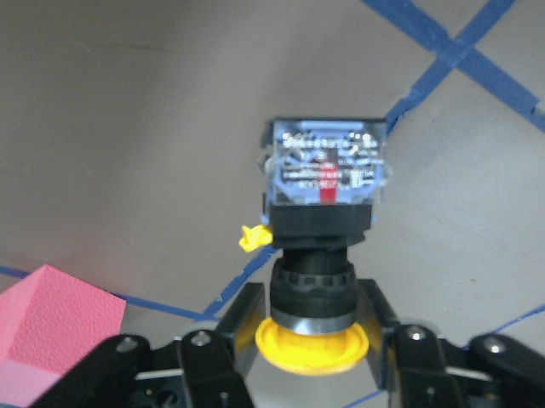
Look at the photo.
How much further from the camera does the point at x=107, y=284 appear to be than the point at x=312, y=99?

Estimated 0.076 metres.

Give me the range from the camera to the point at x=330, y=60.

0.165 metres, roughly.

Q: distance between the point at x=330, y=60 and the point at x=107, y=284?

0.191 metres or so.

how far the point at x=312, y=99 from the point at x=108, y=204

Around 0.119 metres, point to point.

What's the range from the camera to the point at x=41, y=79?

Its depth is about 0.163 metres.

